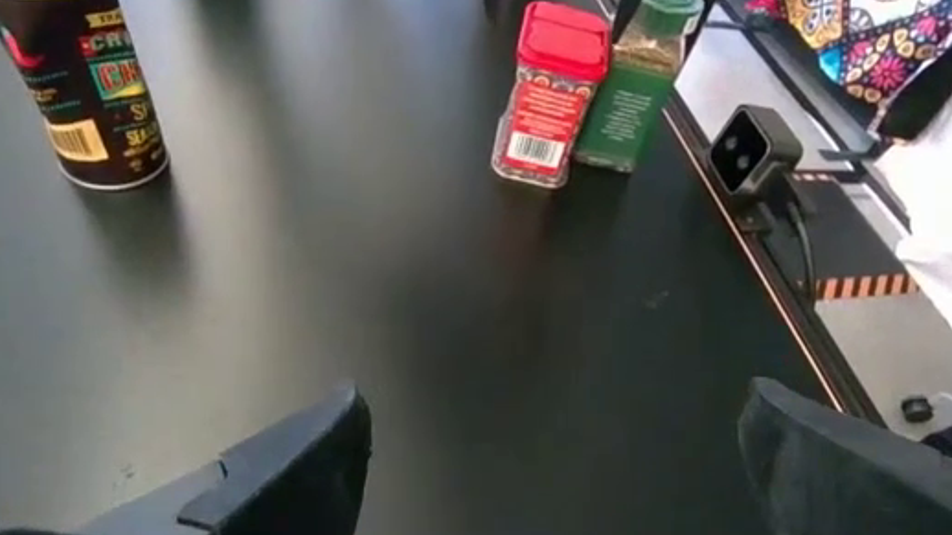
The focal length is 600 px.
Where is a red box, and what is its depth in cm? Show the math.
Pixel: (550, 92)
Edges: (534, 184), (573, 8)
Span in pixels = sqrt((573 - 534)^2 + (184 - 8)^2) = 180 px
Real span: about 9.7 cm
Depth = focal length * real span / span in pixels = 600 * 9.7 / 180 = 32.3 cm
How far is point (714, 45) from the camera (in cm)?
227.6
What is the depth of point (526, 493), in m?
0.24
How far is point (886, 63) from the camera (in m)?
1.88
